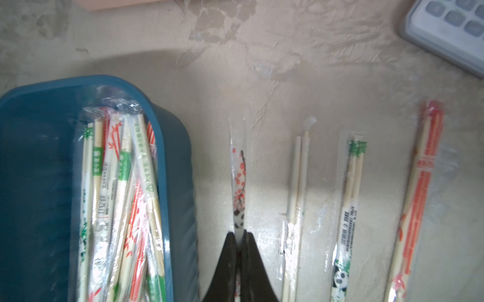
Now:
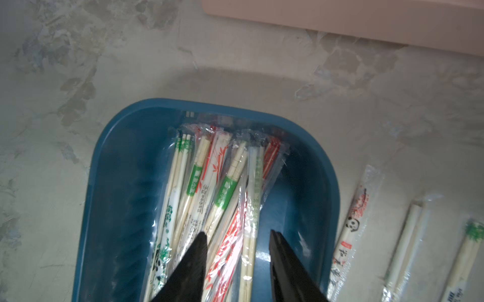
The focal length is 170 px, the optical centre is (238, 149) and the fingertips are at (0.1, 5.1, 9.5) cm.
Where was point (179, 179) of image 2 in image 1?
[88, 164]
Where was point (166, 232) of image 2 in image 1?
[83, 213]
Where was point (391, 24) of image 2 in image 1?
out of view
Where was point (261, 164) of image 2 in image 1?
[142, 130]
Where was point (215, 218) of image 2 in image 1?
[121, 190]
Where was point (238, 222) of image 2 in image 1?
[140, 188]
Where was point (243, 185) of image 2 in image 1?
[134, 154]
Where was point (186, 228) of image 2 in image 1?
[98, 205]
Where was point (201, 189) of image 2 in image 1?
[103, 167]
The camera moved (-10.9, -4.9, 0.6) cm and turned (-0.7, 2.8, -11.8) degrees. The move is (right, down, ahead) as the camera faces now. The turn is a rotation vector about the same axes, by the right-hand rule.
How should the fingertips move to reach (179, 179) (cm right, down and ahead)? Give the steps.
Match in image 1: (88, 164)
Lens distortion: small
Corrected for the turn = (88, 164) rotated by (0.7, -2.8, 11.8) degrees = (73, 129)
Shift in x = 73 - 179 = -106 px
Pixels from centre = 73 - 238 = -165 px
Depth = (focal length * move right - pixels from centre * move ahead) / shift = (170 * (-10.9) - (-165) * 0.6) / (-106) = (-1853 - (-99)) / (-106) = -1754 / (-106) = 16.5 cm
Right of the camera ~ -5.7 cm
Down from the camera ~ 2.7 cm
Offset = (right, down, depth) - fingertips = (-5.7, 2.7, 16.5) - (0.1, 5.1, 9.5) = (-5.8, -2.4, 7.0) cm
Would closing now pinch that exact spot? no
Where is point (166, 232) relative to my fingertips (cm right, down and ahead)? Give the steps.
Match in image 1: (83, 213)
Lens distortion: small
Corrected for the turn = (83, 213) rotated by (0.7, -2.8, 11.8) degrees = (57, 178)
Shift in x = 57 - 166 = -109 px
Pixels from centre = 57 - 238 = -181 px
Depth = (focal length * move right - pixels from centre * move ahead) / shift = (170 * (-10.9) - (-181) * 0.6) / (-109) = (-1853 - (-108.6)) / (-109) = -1744.4 / (-109) = 16.0 cm
Right of the camera ~ -6.8 cm
Down from the camera ~ 7.3 cm
Offset = (right, down, depth) - fingertips = (-6.8, 7.3, 16.0) - (0.1, 5.1, 9.5) = (-6.9, 2.2, 6.5) cm
Would closing now pinch that exact spot? no
